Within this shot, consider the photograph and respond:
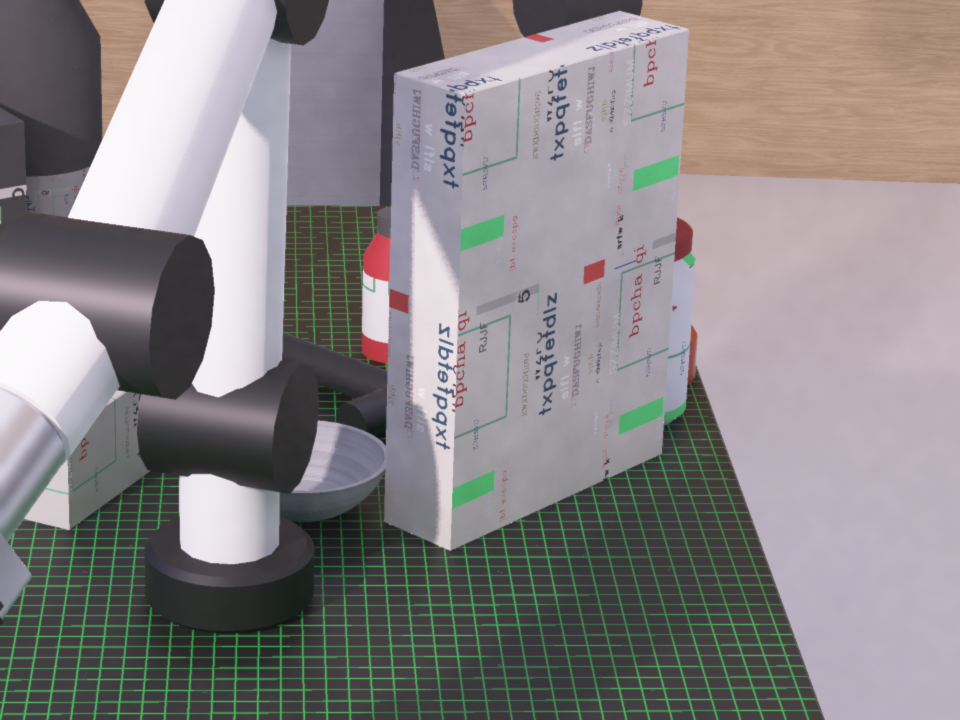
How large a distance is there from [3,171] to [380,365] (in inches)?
12.79

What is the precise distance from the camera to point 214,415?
1478mm

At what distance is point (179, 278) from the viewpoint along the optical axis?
1183 millimetres

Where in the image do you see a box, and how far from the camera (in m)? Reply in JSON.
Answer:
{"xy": [530, 271], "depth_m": 1.601}

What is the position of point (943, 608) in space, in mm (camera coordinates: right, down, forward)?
(511, 274, 3041)

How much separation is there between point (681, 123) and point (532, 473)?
9.06 inches

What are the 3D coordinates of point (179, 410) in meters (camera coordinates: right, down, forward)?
(-0.162, 0.027, 1.484)

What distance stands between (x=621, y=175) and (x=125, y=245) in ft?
1.719

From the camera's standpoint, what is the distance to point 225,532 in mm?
1511

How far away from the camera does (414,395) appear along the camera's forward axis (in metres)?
1.604

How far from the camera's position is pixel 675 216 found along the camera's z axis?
1.694m

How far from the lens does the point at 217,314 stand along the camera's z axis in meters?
1.466

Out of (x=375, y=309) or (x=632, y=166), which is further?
(x=375, y=309)

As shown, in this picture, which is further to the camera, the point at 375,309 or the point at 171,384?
the point at 375,309

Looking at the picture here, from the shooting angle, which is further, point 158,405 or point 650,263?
point 650,263

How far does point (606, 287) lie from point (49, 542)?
36.4cm

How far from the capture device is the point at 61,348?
3.798 feet

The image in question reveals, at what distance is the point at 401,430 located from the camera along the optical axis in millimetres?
1620
